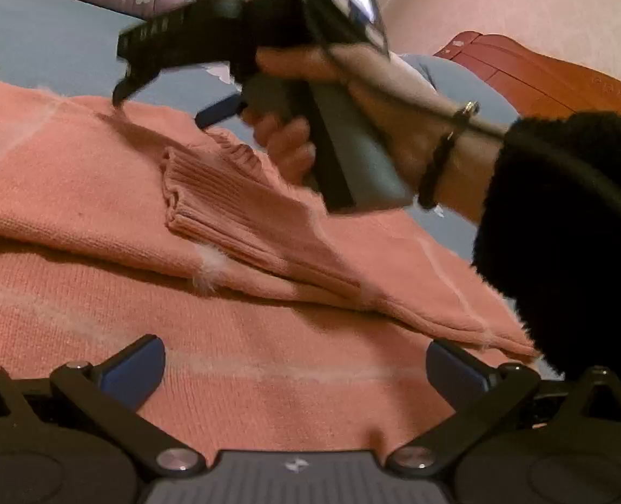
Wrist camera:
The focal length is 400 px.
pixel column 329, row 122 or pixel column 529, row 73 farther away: pixel column 529, row 73
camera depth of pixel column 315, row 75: 195 mm
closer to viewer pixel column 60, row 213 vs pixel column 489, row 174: pixel column 60, row 213
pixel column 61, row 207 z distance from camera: 141 mm
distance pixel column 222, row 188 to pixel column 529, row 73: 1443 mm
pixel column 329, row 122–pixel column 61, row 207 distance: 132 mm
